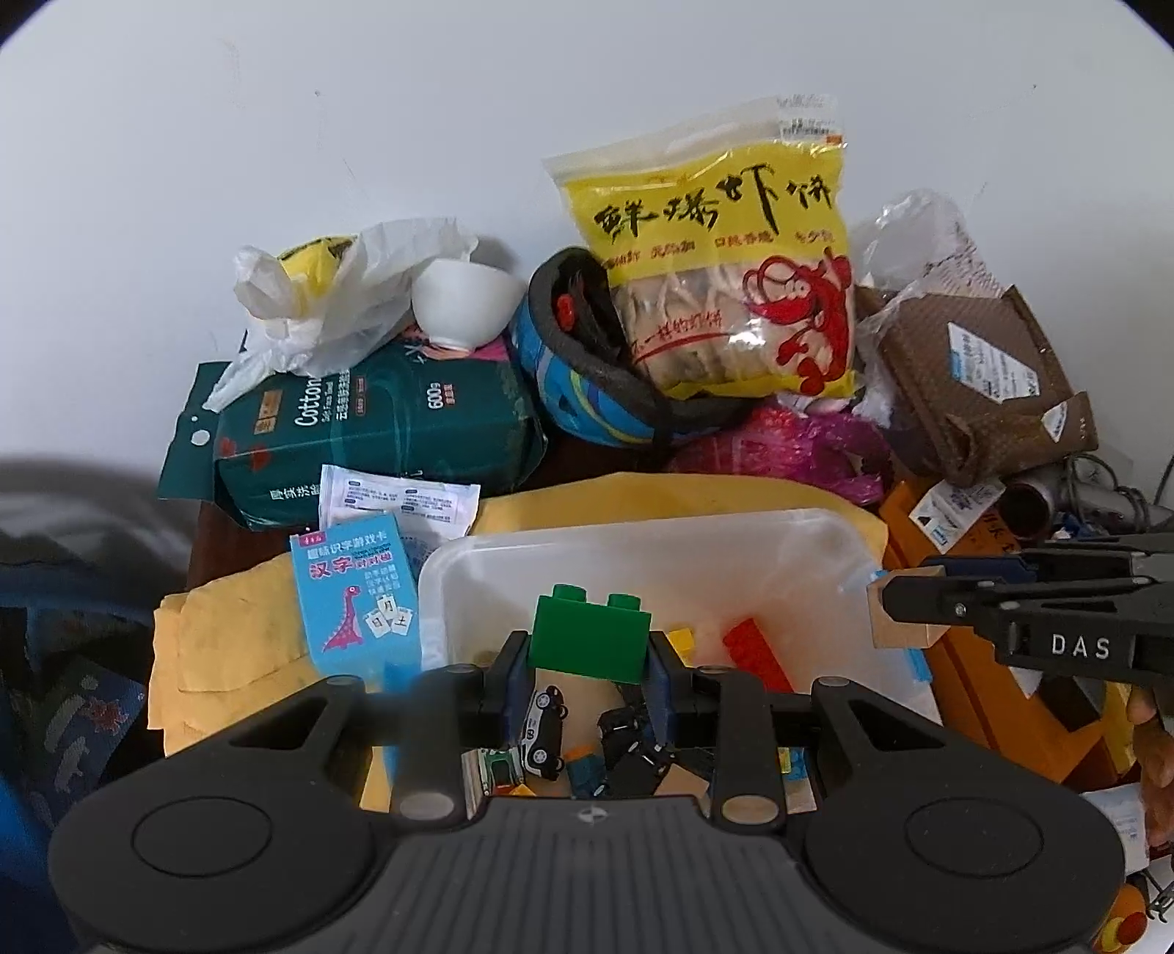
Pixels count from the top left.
Could you tell me how long the green building brick at (589,637) is in the real world (m)?
0.029 m
How wide must the gripper open to fit around the green building brick at (589,637) (m)?
0.019 m
Kindly provide the distance between the white bowl at (463,301) and the brown parcel at (976,390). (Unit: m)
0.459 m
Give the 3D distance separating the open white plastic bin at (632,536) and the yellow snack bag at (720,272). (Unit: m)
0.263 m
Pick the farther one: the yellow cloth at (221,639) or the brown parcel at (976,390).
the brown parcel
